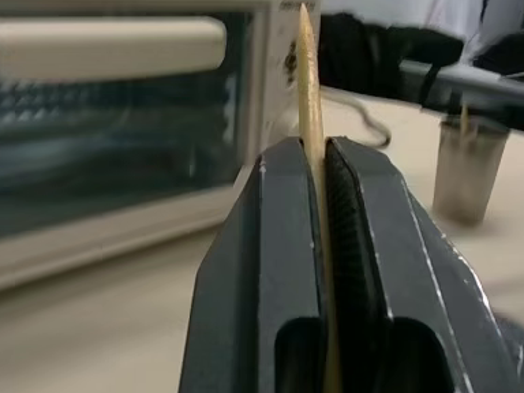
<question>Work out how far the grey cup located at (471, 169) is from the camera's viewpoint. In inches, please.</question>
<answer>around 18.5 in</answer>
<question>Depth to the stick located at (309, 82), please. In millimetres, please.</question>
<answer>around 110 mm</answer>
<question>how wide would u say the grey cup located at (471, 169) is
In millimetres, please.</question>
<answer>around 52 mm</answer>
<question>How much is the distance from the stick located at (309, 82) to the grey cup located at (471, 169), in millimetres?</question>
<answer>around 400 mm</answer>
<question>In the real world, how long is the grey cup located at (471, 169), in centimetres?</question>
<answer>around 9.8 cm</answer>
